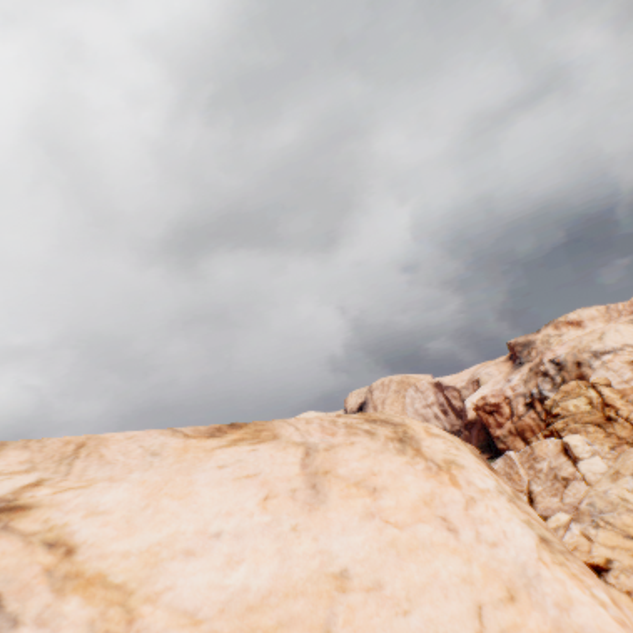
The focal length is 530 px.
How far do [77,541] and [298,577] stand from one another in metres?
1.93

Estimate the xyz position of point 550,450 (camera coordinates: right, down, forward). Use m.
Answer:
(19.68, 11.67, 45.20)

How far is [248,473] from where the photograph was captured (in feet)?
19.1

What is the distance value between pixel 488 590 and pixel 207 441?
344cm

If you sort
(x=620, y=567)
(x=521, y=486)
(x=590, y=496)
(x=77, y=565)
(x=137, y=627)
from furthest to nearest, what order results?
(x=521, y=486)
(x=590, y=496)
(x=620, y=567)
(x=77, y=565)
(x=137, y=627)

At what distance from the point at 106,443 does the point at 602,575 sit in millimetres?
37417

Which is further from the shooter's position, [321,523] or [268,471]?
[268,471]

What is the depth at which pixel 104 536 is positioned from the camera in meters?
4.53

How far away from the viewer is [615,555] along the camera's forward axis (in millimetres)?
33365

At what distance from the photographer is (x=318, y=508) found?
5515mm

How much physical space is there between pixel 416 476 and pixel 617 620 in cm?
239

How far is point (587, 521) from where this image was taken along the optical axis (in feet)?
116

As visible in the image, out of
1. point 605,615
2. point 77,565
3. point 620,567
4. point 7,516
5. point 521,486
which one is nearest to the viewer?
point 77,565

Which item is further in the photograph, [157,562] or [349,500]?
[349,500]

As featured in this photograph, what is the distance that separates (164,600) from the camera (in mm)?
4101

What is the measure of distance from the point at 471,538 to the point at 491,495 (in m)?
1.01

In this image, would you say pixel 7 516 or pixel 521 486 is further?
pixel 521 486

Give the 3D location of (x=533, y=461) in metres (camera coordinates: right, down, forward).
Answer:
(18.45, 12.78, 45.52)

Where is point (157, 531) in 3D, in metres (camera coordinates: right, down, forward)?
(-1.46, 2.00, 4.72)

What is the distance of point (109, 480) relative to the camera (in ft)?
17.3

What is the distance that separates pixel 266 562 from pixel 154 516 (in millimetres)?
1150

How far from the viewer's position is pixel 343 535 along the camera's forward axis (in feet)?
17.1

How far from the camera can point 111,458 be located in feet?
18.6
